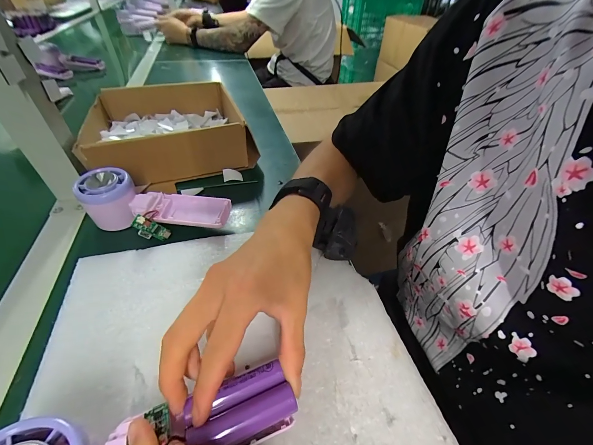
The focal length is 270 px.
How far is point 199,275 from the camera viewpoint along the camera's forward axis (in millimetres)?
270

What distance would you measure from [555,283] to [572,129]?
96mm

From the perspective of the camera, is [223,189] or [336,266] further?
[223,189]

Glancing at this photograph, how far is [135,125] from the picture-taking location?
0.460 metres

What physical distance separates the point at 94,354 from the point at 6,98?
268mm

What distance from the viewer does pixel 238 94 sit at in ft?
2.055

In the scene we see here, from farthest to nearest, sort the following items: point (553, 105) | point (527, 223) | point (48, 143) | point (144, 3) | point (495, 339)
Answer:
point (144, 3)
point (48, 143)
point (495, 339)
point (527, 223)
point (553, 105)

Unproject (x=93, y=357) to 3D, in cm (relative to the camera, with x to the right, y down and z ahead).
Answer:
(-15.9, 10.6, 21.1)

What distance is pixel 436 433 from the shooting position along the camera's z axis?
18.4 centimetres

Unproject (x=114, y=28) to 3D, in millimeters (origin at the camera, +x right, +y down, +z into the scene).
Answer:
(-1083, -1151, 1605)

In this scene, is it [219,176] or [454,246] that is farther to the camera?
[219,176]

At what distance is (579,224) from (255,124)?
50.1 cm

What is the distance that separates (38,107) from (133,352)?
0.281 meters

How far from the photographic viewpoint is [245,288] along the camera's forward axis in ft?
0.544

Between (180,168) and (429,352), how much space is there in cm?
39.0

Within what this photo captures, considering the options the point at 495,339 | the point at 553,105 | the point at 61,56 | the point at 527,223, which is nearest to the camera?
the point at 553,105

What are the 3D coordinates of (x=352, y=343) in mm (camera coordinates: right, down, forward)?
(47, 101, 225)

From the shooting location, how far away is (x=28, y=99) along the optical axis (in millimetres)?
279

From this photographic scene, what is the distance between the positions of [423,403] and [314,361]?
8.3cm

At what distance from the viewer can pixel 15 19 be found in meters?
1.020

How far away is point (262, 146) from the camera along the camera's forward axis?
472mm

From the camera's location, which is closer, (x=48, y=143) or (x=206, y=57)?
(x=48, y=143)

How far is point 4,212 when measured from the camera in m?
0.875
